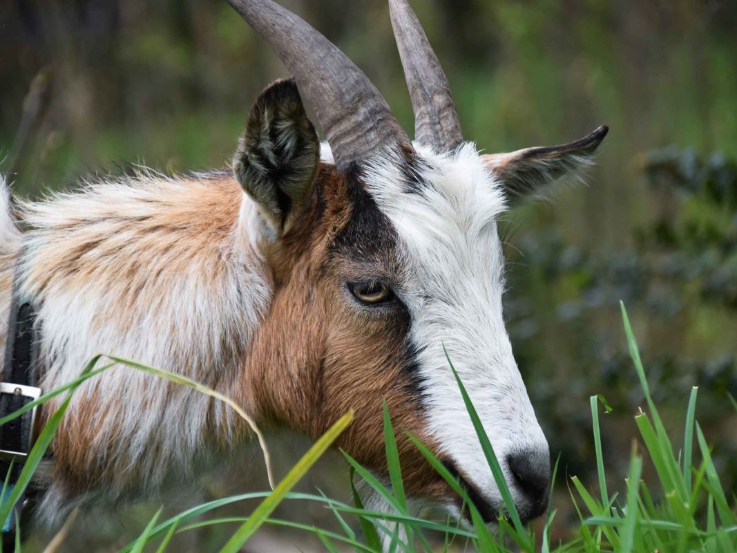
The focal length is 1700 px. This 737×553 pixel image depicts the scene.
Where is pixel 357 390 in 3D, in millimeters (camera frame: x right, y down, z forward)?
(-38, 394, 5906)

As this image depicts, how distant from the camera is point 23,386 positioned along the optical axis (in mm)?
5939

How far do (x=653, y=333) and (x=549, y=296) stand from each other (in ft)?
3.98

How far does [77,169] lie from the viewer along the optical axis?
1002cm

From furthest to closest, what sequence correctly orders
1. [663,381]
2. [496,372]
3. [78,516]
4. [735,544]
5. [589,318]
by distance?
[589,318]
[663,381]
[78,516]
[496,372]
[735,544]

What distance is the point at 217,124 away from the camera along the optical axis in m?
22.4

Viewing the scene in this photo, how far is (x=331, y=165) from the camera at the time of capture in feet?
20.6

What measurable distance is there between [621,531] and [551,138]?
1218 cm

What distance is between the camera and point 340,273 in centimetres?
600

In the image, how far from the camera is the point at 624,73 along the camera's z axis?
1612cm

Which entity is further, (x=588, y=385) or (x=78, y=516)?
(x=588, y=385)

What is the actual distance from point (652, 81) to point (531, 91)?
140 centimetres

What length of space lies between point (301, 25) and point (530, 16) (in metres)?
10.6

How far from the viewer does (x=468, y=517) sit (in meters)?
5.84

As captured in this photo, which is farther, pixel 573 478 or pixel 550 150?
pixel 550 150

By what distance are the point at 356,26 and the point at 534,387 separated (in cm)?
1023

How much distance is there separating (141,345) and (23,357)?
1.38 ft

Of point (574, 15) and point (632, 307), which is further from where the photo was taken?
point (574, 15)

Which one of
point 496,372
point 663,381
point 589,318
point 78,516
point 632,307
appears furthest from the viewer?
point 589,318

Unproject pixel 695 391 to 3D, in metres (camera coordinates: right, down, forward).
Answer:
(0.92, 0.32, 4.81)

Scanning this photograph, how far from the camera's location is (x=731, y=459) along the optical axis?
9324 millimetres

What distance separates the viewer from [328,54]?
6.01 metres

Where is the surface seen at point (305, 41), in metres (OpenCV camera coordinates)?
(-0.22, -0.83, 6.00)
